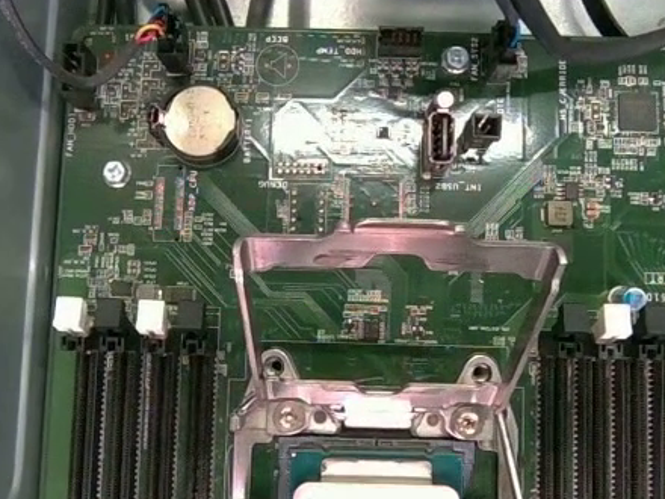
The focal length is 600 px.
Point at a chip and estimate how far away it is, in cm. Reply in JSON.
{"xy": [638, 115], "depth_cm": 16.8}
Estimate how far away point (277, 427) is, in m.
0.154
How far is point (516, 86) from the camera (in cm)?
16.9
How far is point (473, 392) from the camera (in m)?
0.159
